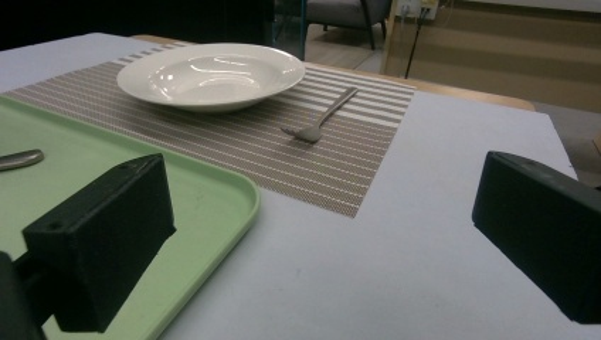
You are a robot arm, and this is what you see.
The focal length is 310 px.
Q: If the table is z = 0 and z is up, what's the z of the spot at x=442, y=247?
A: ~0.0 in
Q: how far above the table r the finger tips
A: ~3.4 in
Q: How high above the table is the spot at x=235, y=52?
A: ~1.2 in
